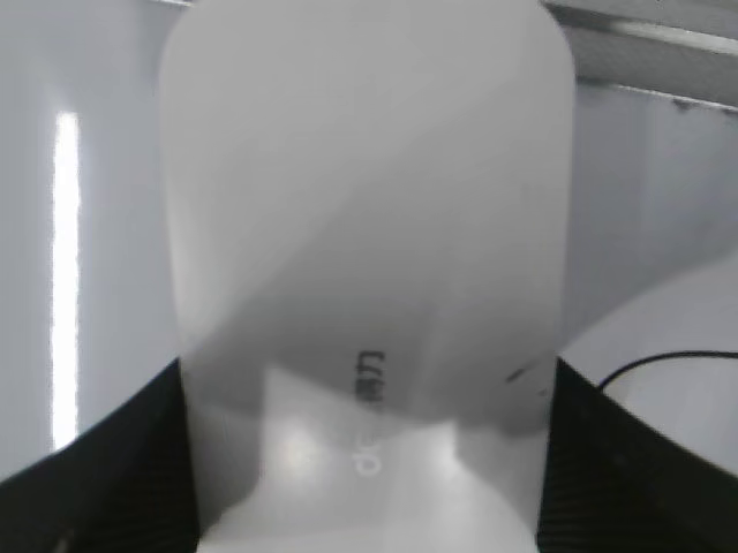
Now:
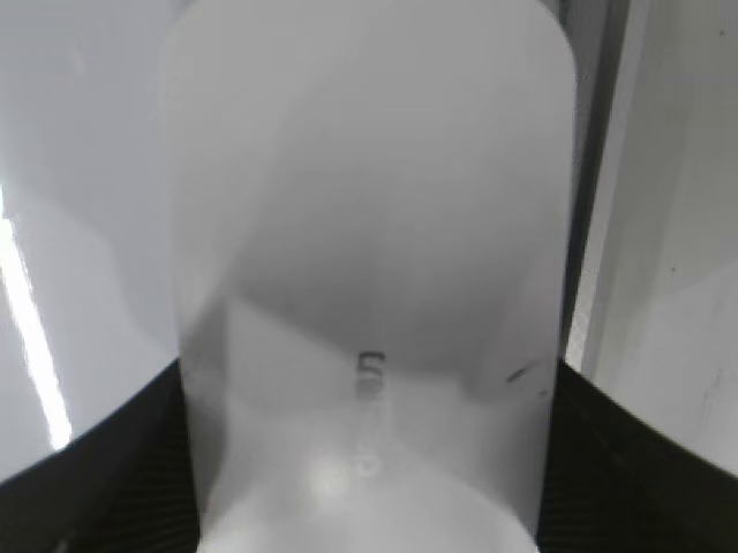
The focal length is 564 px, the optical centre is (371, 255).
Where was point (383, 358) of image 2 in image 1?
moved
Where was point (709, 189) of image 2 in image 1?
out of view
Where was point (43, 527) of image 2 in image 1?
on the gripper
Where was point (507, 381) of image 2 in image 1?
moved
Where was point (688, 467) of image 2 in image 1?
on the gripper
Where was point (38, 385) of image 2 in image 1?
out of view
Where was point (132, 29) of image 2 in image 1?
out of view
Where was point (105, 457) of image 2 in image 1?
on the gripper
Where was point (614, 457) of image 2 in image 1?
on the gripper
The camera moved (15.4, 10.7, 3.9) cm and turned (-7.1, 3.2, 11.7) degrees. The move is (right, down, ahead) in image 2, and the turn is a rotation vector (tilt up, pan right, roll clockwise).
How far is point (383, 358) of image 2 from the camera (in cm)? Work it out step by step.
Same point in image 1: it moved, so can't triangulate
Estimated depth: about 8.8 cm
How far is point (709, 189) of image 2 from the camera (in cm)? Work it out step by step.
Same point in image 1: out of view, so can't triangulate
Estimated depth: about 13.7 cm
